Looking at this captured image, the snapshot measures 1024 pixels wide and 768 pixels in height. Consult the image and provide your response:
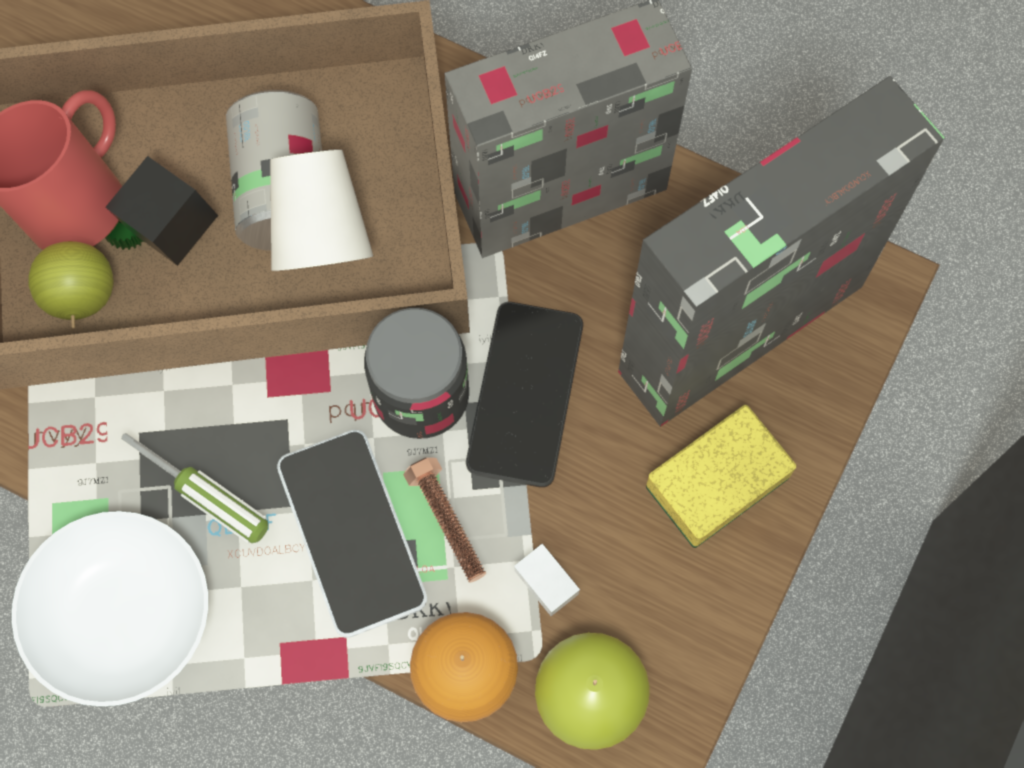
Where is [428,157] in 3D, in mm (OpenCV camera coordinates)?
(-69, -188, 1352)

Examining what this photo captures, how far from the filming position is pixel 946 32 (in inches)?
83.20

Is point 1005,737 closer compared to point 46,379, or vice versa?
point 1005,737

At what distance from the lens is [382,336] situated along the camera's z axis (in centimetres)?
119.8

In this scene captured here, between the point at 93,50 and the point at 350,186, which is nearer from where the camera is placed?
the point at 350,186

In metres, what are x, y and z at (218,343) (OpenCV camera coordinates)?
(-0.226, -0.031, 1.258)

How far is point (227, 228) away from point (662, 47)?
15.65 inches

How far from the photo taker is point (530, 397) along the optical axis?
1.28 meters

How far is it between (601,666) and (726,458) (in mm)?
195

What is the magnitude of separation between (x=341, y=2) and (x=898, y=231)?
2.939 ft

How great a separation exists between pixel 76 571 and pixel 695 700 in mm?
477

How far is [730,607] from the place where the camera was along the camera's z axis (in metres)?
1.24

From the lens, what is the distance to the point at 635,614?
123.7 cm

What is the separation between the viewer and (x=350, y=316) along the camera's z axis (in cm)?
123.9

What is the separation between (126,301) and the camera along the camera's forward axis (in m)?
1.31

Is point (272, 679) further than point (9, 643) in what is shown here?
No

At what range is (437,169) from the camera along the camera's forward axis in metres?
1.35
